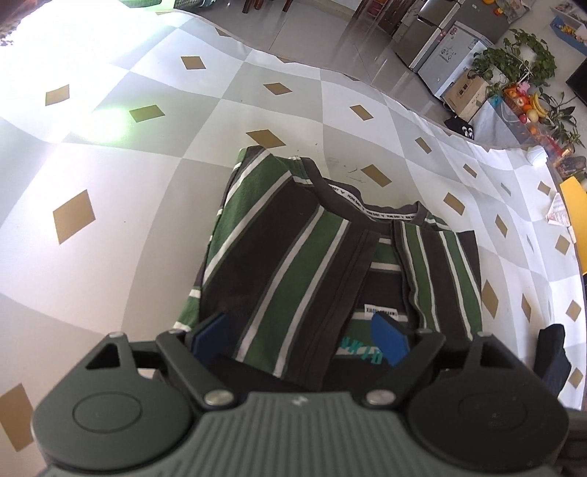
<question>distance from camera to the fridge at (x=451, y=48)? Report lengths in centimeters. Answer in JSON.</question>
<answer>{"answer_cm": 153.7}</answer>
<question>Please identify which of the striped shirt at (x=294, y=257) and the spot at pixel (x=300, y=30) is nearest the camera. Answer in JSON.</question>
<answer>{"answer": "striped shirt at (x=294, y=257)"}</answer>
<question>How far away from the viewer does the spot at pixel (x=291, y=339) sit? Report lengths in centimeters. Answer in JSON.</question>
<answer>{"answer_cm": 20.1}</answer>
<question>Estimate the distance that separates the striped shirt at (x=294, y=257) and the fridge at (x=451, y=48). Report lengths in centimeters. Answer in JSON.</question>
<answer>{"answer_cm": 251.9}</answer>
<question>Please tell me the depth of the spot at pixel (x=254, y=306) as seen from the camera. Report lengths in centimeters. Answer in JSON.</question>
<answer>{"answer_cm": 20.1}</answer>
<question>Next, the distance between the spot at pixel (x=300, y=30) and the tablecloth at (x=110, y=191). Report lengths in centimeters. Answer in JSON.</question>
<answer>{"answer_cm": 216.2}</answer>
